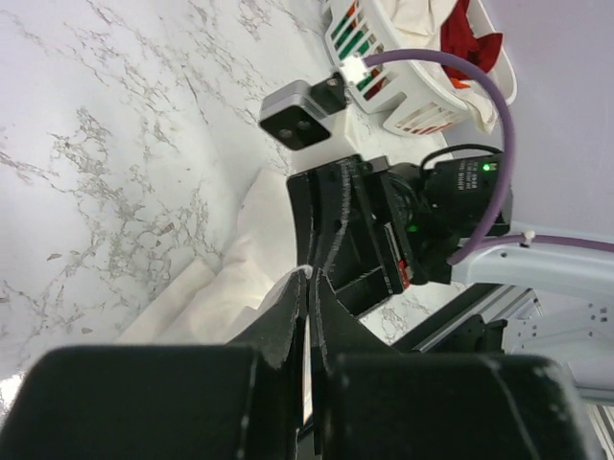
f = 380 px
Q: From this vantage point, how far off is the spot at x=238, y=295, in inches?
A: It's roughly 19.9 in from the lens.
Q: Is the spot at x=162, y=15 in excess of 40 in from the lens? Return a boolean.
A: False
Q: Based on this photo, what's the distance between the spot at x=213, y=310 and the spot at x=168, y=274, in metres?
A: Somewhere around 0.074 m.
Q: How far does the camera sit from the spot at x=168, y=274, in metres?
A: That's 0.477 m.
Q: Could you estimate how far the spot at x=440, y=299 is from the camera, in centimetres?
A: Its depth is about 70.5 cm.
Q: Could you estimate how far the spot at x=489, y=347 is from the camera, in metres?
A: It's 0.588 m away.
